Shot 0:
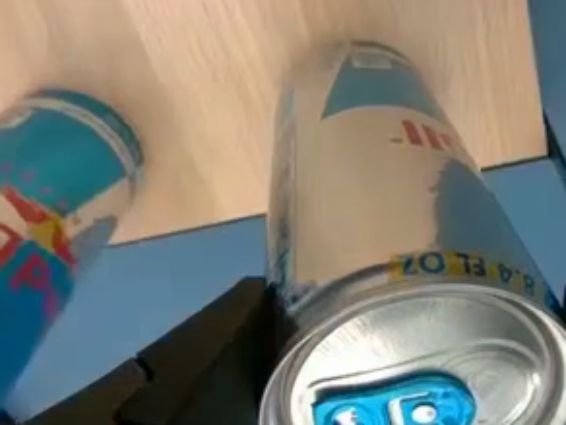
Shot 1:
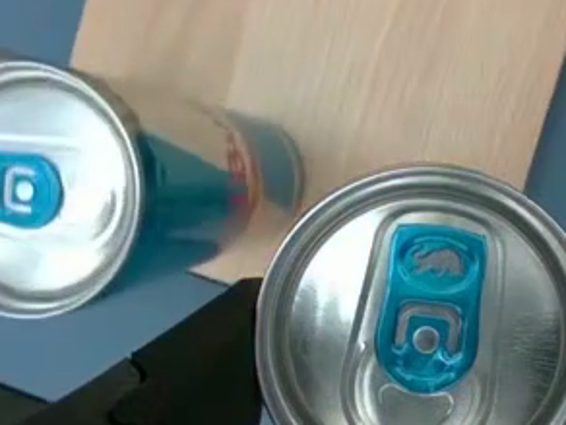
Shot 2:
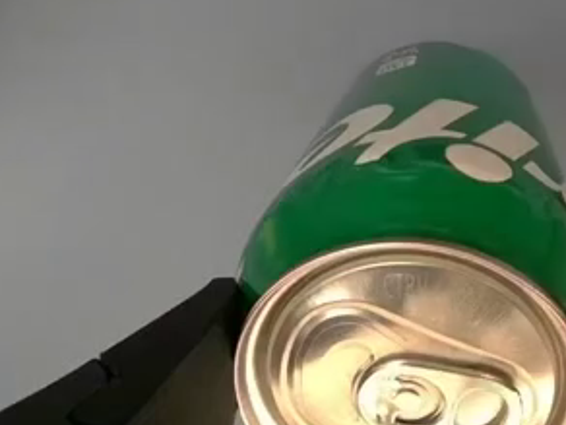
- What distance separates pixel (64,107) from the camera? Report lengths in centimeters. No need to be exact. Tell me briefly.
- Roughly 26 cm.
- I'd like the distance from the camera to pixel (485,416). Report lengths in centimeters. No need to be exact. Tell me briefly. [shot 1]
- Roughly 9 cm.
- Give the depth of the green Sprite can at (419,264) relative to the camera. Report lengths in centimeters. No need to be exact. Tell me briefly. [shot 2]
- About 9 cm from the camera.
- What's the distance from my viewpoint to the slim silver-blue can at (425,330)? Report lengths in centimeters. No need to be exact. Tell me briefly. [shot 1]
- The camera is 9 cm from the slim silver-blue can at (425,330).
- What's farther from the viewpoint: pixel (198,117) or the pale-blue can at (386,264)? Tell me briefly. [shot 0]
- Pixel (198,117) lies farther out.
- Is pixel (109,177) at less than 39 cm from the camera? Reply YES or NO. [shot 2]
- YES
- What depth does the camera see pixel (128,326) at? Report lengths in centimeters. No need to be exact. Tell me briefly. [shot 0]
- The depth is 34 cm.
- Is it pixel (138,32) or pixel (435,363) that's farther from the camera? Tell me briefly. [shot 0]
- That's pixel (138,32).
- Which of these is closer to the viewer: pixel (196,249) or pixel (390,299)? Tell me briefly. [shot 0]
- That's pixel (390,299).
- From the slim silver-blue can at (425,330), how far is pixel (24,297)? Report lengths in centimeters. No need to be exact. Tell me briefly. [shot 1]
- approx 8 cm
